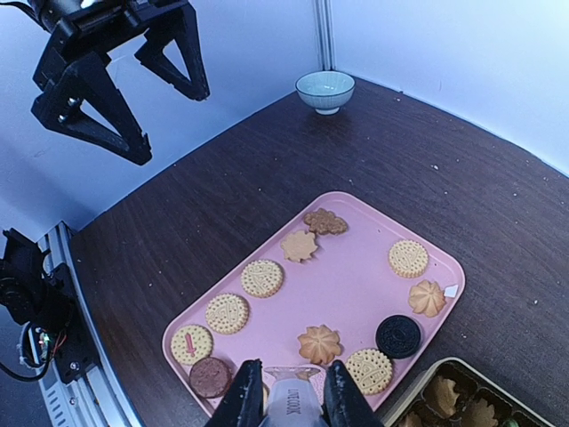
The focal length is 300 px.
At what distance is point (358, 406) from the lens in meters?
0.063

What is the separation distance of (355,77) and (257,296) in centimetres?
56.0

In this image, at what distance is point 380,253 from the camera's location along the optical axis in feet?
1.140

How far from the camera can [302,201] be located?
42.4cm

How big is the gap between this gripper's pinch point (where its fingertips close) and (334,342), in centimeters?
21.0

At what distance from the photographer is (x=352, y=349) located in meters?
0.280

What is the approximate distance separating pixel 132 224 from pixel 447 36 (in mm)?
656

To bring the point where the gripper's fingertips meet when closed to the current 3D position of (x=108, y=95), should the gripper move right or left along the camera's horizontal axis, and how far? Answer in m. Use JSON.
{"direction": "left", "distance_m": 0.098}

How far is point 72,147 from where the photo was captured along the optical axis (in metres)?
0.428

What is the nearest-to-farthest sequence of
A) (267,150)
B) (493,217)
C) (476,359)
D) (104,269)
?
(476,359), (493,217), (104,269), (267,150)

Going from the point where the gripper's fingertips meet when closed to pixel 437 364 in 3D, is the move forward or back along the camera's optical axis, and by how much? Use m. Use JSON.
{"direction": "forward", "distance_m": 0.118}

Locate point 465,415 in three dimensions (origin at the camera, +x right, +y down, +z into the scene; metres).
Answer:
(0.153, 0.177, 0.188)

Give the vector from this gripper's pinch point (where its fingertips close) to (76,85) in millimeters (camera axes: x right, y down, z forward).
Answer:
(-112, -119, 28)

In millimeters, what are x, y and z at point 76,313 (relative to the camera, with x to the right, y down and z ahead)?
(-294, 142, 331)

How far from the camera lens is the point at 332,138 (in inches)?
20.12

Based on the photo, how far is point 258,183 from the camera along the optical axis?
459 millimetres

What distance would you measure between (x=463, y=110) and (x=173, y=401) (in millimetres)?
683

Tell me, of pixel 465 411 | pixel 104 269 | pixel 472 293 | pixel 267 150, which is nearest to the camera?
pixel 465 411

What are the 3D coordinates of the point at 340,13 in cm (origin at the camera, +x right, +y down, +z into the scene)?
(12.1, -46.5, 60.1)

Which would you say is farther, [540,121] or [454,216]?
[540,121]

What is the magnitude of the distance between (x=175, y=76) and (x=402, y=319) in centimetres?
31.3

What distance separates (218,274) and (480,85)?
56.2 centimetres

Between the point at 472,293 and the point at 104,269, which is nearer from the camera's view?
the point at 472,293

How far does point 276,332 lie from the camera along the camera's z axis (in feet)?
0.993

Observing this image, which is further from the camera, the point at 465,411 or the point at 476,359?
the point at 476,359

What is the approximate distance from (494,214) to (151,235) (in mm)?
502

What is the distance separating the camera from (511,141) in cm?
46.1
